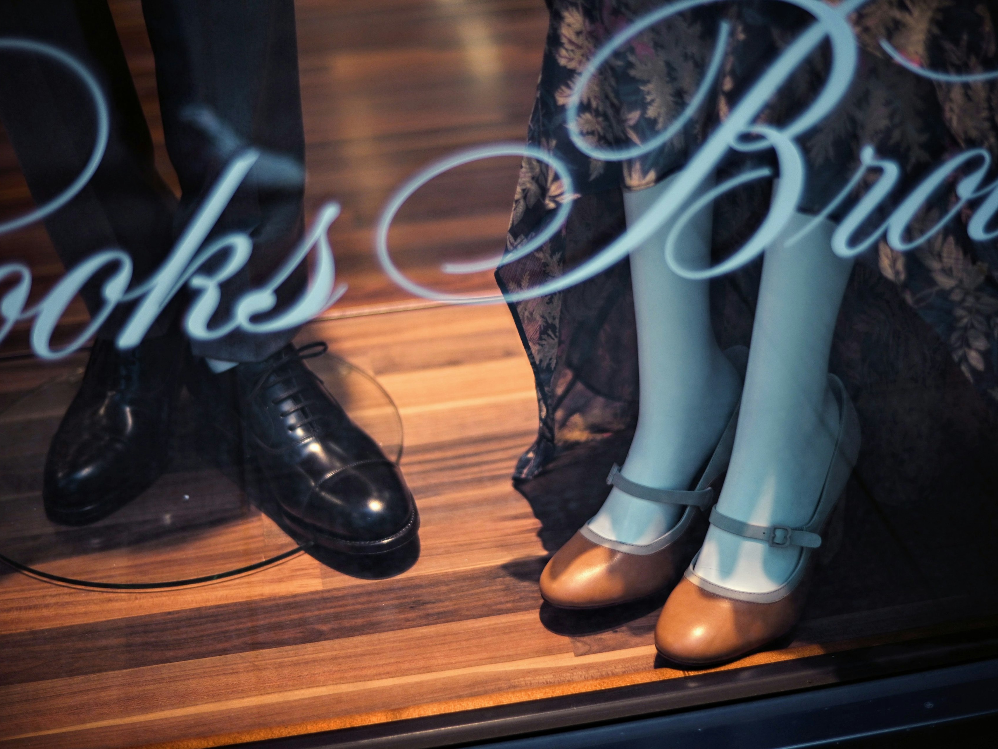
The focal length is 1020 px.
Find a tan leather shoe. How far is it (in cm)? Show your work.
Position in the image: (744, 613)
Opposite edges: (686, 663), (858, 420)
Size in the image = sqrt((858 - 686)^2 + (663 - 420)^2) = 298 px
Actual size ≈ 19.7 cm
Depth = focal length * actual size / size in the image = 1020 * 19.7 / 298 = 67.4 cm
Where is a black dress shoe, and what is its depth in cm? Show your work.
Position in the image: (314, 455)
Opposite edges: (238, 365), (395, 547)
Size in the image = sqrt((395 - 238)^2 + (547 - 365)^2) = 240 px
Actual size ≈ 17.4 cm
Depth = focal length * actual size / size in the image = 1020 * 17.4 / 240 = 74.0 cm
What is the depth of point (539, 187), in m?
0.61
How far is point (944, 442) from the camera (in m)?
0.71
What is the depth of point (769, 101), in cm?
56.5
